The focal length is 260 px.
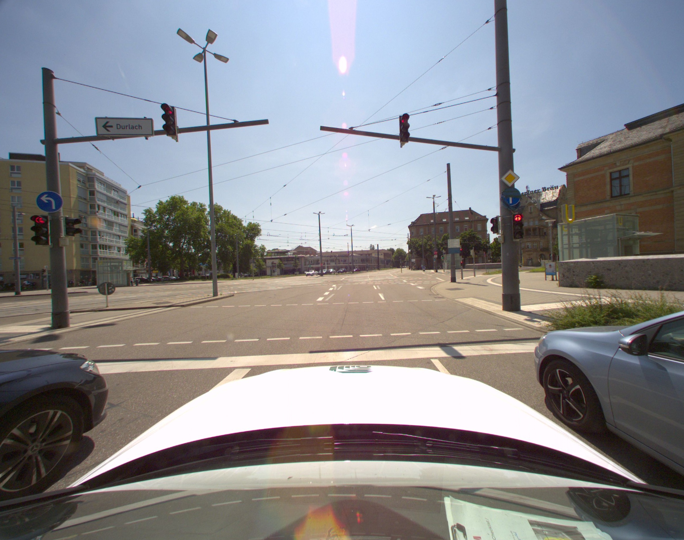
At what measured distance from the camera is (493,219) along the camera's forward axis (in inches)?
337

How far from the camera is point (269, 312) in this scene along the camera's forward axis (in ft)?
31.5

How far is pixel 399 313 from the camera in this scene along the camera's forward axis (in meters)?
8.64

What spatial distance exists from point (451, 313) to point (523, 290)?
7.31m

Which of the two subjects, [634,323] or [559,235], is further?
[559,235]

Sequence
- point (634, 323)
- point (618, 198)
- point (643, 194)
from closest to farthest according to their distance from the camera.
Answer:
point (634, 323)
point (643, 194)
point (618, 198)

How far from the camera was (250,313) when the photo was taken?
368 inches

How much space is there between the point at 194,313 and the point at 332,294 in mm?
7687

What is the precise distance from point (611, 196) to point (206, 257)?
235ft

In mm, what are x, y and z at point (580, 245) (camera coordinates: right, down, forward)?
(17352, -1708, 19028)

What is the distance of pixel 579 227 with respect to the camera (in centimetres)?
1903

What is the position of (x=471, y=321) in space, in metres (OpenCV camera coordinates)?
(3.51, 1.47, 7.20)

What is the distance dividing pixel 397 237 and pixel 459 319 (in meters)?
29.0

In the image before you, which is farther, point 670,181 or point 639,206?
point 639,206

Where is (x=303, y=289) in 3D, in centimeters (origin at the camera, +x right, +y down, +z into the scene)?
(-332, 158, 1971)

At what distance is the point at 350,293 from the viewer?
1602cm

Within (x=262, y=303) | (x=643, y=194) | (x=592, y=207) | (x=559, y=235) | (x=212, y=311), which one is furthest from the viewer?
(x=592, y=207)

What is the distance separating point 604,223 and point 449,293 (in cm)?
1310

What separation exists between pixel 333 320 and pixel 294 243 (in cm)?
3034

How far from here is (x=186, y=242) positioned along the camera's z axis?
62.6 metres

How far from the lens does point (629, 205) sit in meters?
22.9

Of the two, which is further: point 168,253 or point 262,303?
point 168,253

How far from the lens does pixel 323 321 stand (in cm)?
760
